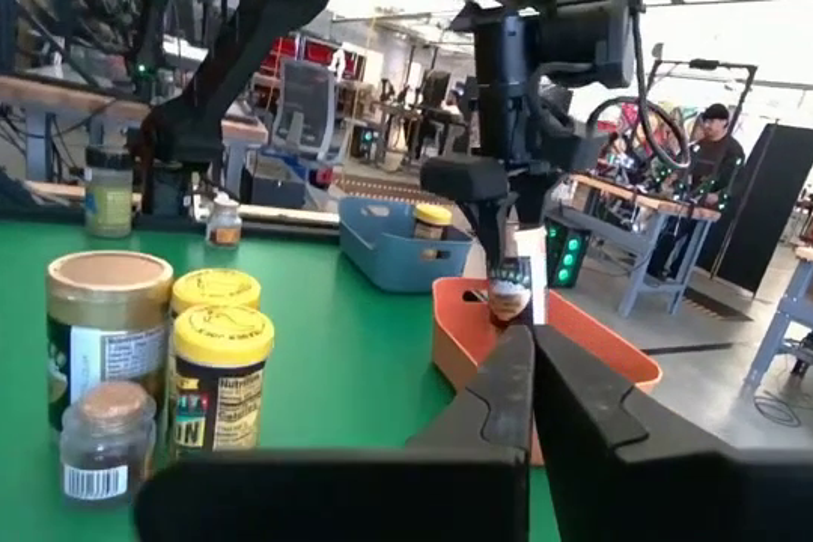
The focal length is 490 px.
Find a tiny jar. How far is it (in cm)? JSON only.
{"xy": [107, 441], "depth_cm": 24.7}
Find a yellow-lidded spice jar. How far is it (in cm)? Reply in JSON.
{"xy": [222, 333], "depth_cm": 25.8}
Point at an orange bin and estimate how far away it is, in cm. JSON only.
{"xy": [455, 292], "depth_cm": 50.7}
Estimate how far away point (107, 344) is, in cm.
27.6
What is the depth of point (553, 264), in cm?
359.0
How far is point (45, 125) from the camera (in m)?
1.89
